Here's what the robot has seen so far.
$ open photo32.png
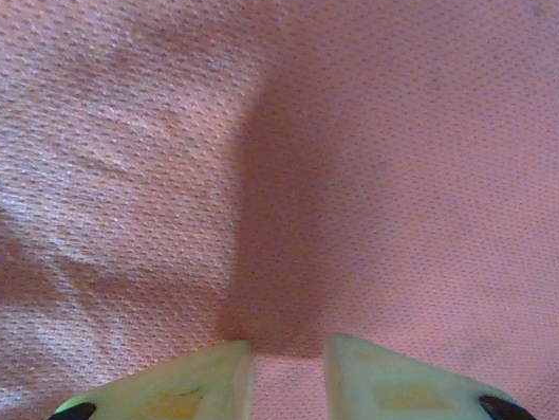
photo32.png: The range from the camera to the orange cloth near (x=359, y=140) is 81 millimetres.
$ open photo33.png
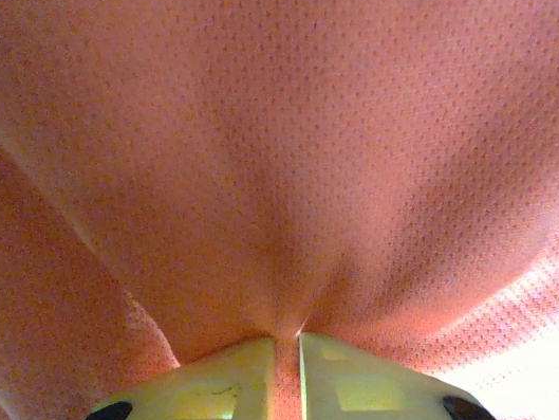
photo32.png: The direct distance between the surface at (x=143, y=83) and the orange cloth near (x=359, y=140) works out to 41 millimetres.
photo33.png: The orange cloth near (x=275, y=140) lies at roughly 73 millimetres from the camera.
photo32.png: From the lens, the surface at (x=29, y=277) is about 73 millimetres away.
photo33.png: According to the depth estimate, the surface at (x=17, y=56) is 60 millimetres from the camera.
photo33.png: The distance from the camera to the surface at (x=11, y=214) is 70 millimetres.
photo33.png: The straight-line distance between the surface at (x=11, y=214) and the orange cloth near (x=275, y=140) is 47 millimetres.
